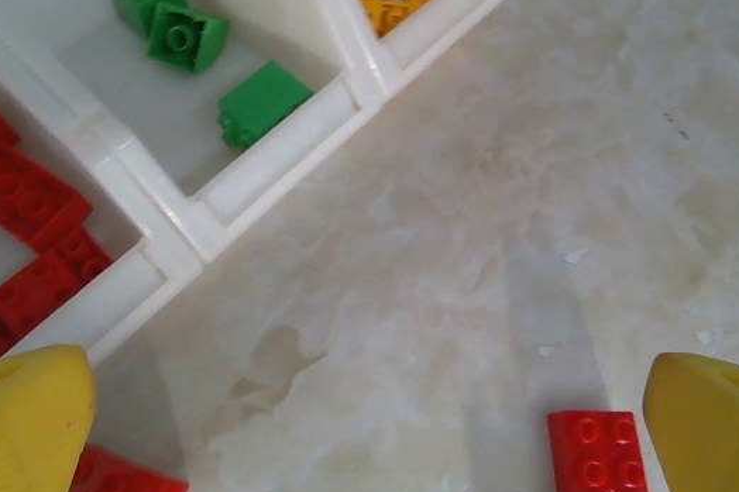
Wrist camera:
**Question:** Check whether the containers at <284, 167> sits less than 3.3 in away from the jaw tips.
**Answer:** no

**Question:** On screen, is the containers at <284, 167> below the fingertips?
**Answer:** no

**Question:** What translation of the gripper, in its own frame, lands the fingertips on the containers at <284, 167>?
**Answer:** left 1.6 in, down 1.5 in, forward 6.5 in

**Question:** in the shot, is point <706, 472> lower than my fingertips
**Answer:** yes

